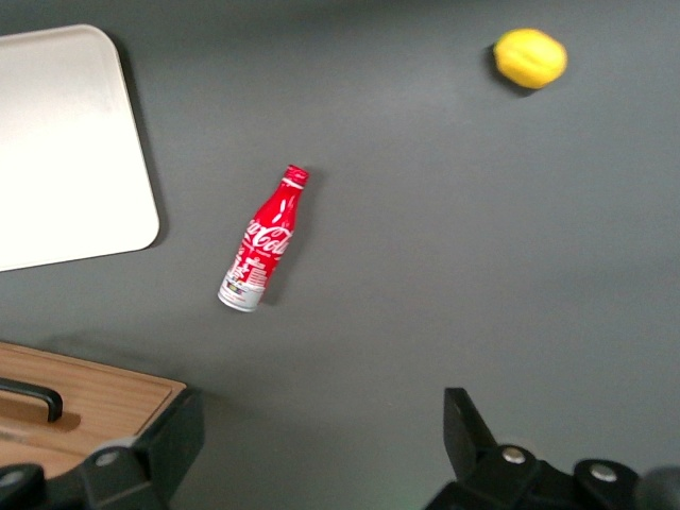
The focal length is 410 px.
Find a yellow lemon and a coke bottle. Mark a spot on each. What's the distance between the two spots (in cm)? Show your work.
Yellow lemon: at (531, 58), depth ≈ 45.6 cm
Coke bottle: at (265, 241), depth ≈ 48.3 cm
Offset in the image plane ≈ 36.6 cm
Depth offset = 48.3 − 45.6 = 2.7 cm
Distance = √(offset in the image plane² + depth offset²) = √(36.6² + 2.7²) = 36.7 cm
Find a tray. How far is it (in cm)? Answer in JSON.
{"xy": [64, 148], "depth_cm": 50.4}
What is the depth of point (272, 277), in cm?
54.4
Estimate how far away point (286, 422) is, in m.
0.586
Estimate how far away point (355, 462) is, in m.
0.602
